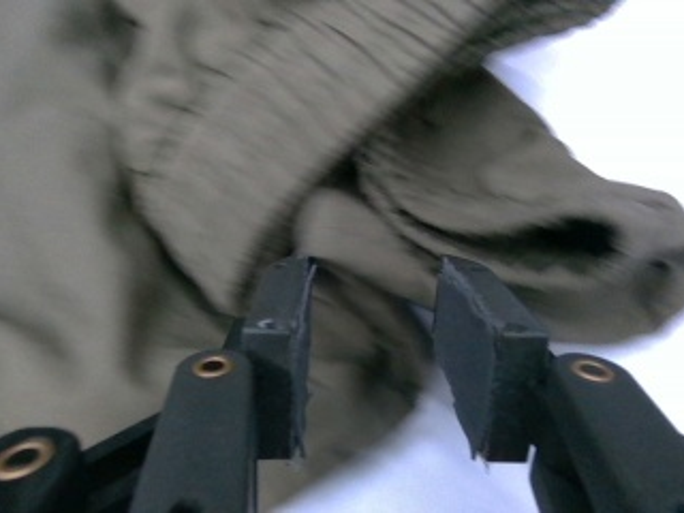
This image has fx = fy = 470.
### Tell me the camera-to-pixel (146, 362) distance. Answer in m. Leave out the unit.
0.161

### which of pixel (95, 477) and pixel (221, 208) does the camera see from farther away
pixel (221, 208)

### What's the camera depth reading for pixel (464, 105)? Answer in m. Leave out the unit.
0.160

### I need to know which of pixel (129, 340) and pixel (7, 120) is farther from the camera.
pixel (7, 120)

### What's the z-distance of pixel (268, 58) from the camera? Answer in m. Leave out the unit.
0.142

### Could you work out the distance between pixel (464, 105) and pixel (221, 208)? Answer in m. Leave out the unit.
0.090

